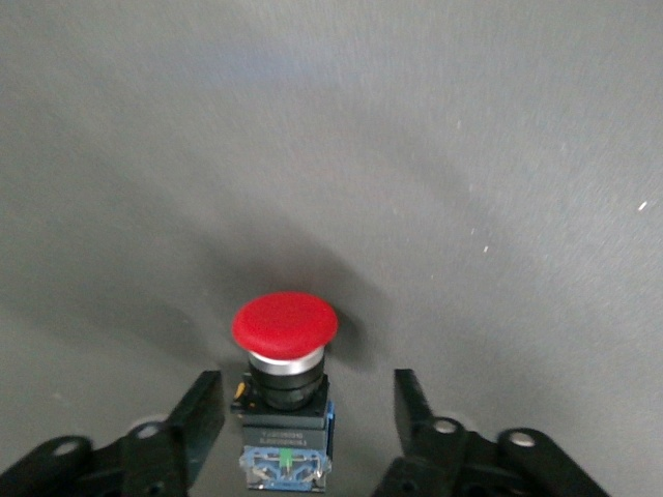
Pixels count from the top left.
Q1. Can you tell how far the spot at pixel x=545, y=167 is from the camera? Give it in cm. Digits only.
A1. 14.9

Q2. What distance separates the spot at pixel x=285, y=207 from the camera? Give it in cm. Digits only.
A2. 15.8

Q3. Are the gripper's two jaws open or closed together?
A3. The jaws are open, with a gap between them.

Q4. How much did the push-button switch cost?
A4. Can't tell from the photo.

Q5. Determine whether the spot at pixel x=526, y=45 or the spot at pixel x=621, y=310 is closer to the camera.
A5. spot at pixel x=526, y=45

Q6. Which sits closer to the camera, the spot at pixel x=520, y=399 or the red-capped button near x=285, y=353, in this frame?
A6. red-capped button near x=285, y=353

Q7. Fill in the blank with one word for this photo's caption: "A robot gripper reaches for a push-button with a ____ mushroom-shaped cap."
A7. Red

